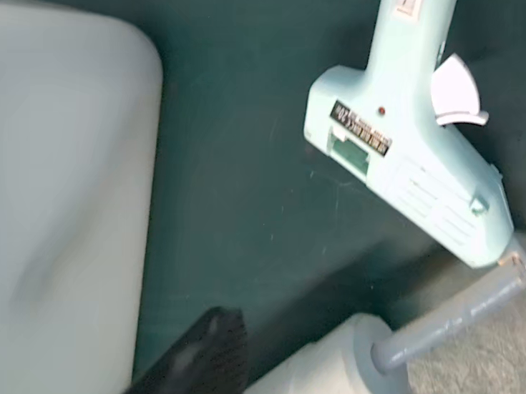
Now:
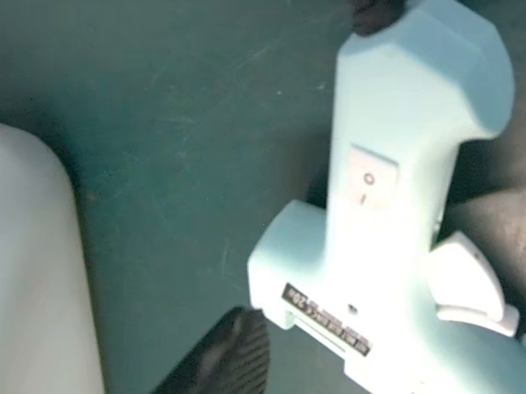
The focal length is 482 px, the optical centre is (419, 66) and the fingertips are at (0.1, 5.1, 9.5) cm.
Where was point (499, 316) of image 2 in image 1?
[476, 111]
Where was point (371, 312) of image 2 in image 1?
[394, 111]
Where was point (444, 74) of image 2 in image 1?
out of view
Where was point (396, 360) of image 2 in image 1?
[405, 153]
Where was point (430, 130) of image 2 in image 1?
out of view
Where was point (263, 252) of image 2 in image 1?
[319, 86]
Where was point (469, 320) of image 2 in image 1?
[458, 119]
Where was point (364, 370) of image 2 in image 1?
[381, 170]
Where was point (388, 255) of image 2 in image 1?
[411, 59]
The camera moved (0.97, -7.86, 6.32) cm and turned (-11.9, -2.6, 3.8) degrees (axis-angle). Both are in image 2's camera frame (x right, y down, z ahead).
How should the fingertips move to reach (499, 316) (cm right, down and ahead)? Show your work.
In image 1: (476, 111)
Lens distortion: small
Without the rotation = (476, 111) rotated by (11.9, 2.6, -3.8) degrees = (498, 6)
Disparity in y = 6 - 316 = -310 px
Pixels from centre = 6 - 66 = -60 px
Depth = (focal length * move down - pixels from centre * move ahead) / disparity = (482 * (-7.86) - (-60) * 6.32) / (-310) = (-3788.52 - (-379.2)) / (-310) = -3409.32 / (-310) = 11.0 cm
Right of the camera ≈ 1.8 cm
Down from the camera ≈ 5.3 cm
Offset = (right, down, depth) - fingertips = (1.8, 5.3, 11.0) - (0.1, 5.1, 9.5) = (1.7, 0.2, 1.5) cm
Is that point where the fingertips would close? maybe
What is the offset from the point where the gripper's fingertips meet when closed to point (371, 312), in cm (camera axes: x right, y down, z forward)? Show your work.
In image 1: (394, 111)
Lens distortion: small
Without the rotation = (394, 111) rotated by (11.9, 2.6, -3.8) degrees = (416, 11)
Disparity in y = 11 - 312 = -301 px
Pixels from centre = 11 - 66 = -55 px
Depth = (focal length * move down - pixels from centre * move ahead) / disparity = (482 * (-7.86) - (-55) * 6.32) / (-301) = (-3788.52 - (-347.6)) / (-301) = -3440.92 / (-301) = 11.4 cm
Right of the camera ≈ -1.1 cm
Down from the camera ≈ 5.4 cm
Offset = (right, down, depth) - fingertips = (-1.1, 5.4, 11.4) - (0.1, 5.1, 9.5) = (-1.2, 0.3, 1.9) cm
Is that point where the fingertips would close? no
